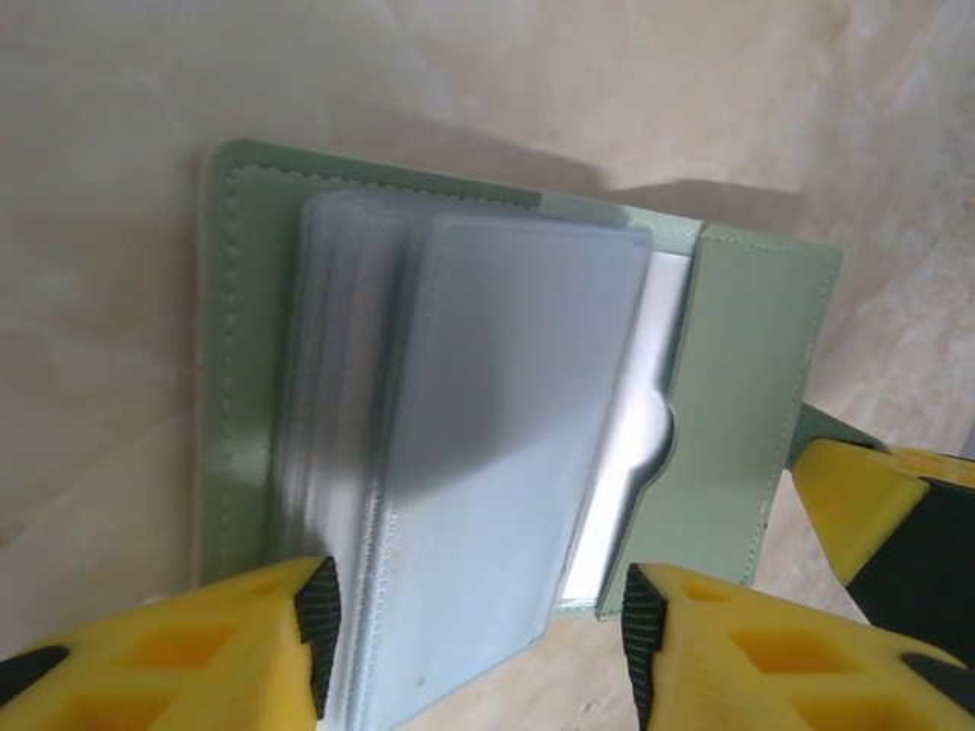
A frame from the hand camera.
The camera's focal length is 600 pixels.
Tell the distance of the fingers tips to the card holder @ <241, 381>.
4.8 cm
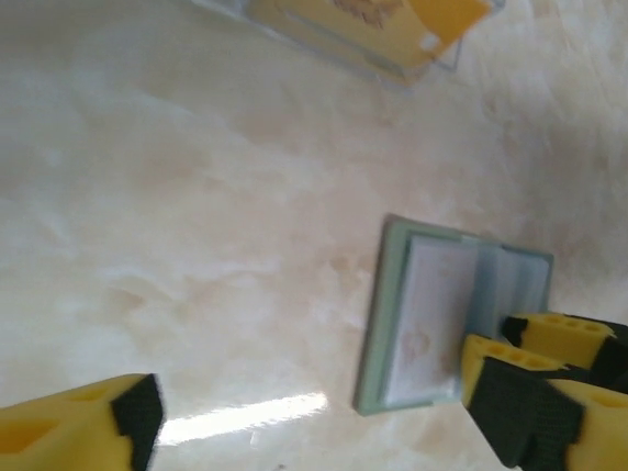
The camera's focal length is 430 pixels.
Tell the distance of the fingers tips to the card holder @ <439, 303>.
16.3 cm
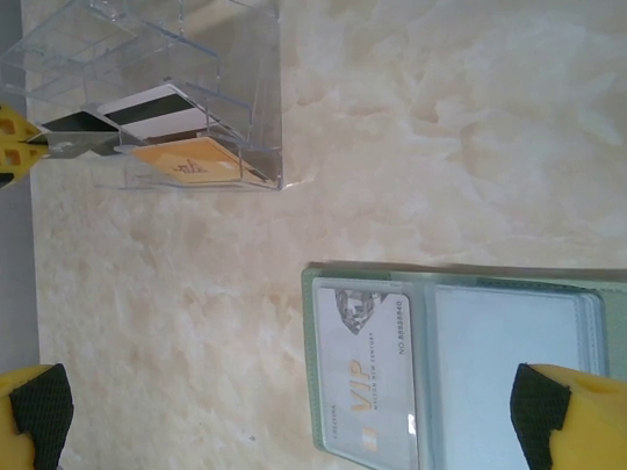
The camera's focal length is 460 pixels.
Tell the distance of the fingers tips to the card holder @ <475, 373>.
12.7 cm
